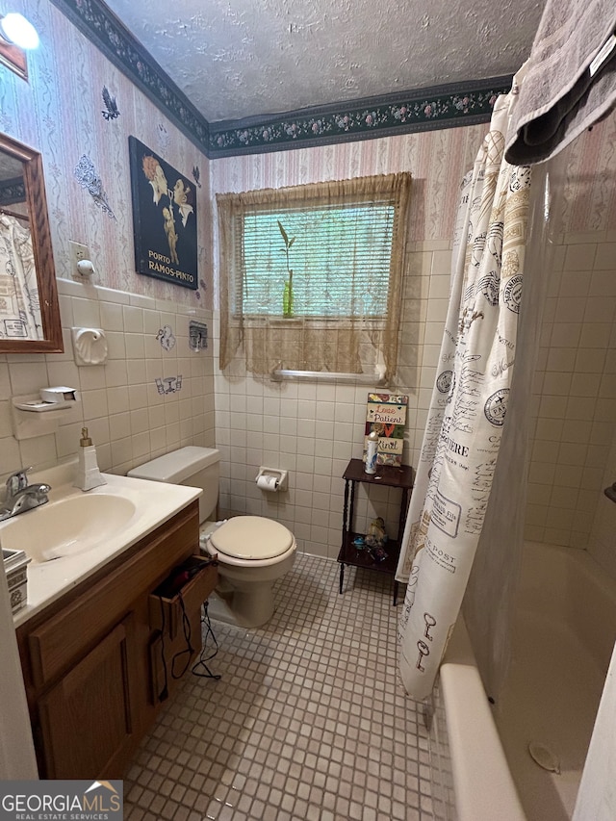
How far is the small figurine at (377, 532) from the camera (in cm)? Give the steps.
Edges: (378, 517), (378, 546)
True size ≈ 16.9 cm
Apparent size = 546 − 517 = 29 px
Focal length ≈ 330 px
Depth = focal length × true size ÷ apparent size = 330 × 16.9 ÷ 29 = 192.3 cm
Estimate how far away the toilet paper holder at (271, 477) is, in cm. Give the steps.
Edges: (255, 479), (287, 479)
True size ≈ 20.1 cm
Apparent size = 287 − 255 = 32 px
Depth = focal length × true size ÷ apparent size = 330 × 20.1 ÷ 32 = 207.3 cm
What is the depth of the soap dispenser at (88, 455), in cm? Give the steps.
Edges: (82, 428), (100, 486)
True size ≈ 21.6 cm
Apparent size = √((100 − 82)² + (486 − 428)²) = 61 px
Depth = focal length × true size ÷ apparent size = 330 × 21.6 ÷ 61 = 116.9 cm
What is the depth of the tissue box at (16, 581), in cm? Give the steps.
Edges: (6, 548), (15, 614)
True size ≈ 12.5 cm
Apparent size = √((15 − 6)² + (614 − 548)²) = 67 px
Depth = focal length × true size ÷ apparent size = 330 × 12.5 ÷ 67 = 61.6 cm
